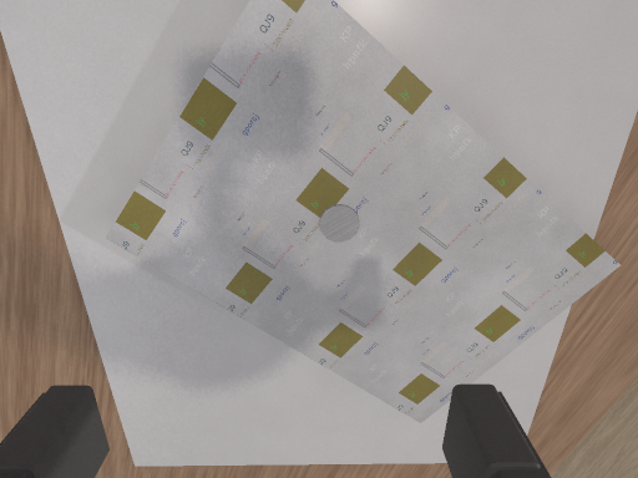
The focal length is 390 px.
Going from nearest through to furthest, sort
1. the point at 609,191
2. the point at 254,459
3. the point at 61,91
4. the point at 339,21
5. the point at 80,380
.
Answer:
the point at 339,21 → the point at 61,91 → the point at 609,191 → the point at 80,380 → the point at 254,459

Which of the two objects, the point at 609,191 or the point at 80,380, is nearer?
the point at 609,191

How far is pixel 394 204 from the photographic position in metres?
0.20

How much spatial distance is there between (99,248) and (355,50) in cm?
16.8

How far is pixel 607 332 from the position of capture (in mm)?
249

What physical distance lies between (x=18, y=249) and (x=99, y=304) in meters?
0.05

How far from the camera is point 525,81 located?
182 millimetres

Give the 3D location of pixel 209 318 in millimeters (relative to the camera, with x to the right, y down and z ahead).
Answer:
(-66, 48, 238)

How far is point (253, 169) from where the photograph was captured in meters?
0.19

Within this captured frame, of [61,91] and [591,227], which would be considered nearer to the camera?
[61,91]

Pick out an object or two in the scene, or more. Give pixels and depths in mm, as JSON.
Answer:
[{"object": "book", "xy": [411, 189], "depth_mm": 192}, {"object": "coin", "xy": [339, 223], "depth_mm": 197}]

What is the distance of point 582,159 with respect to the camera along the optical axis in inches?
7.82

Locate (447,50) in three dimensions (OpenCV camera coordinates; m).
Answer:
(0.058, -0.084, 0.176)

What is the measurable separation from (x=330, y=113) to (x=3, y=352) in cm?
25.3

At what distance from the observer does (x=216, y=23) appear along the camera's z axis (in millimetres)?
170

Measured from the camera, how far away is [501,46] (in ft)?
0.58

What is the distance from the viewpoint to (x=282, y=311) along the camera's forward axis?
22.2cm

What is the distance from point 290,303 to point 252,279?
0.084ft
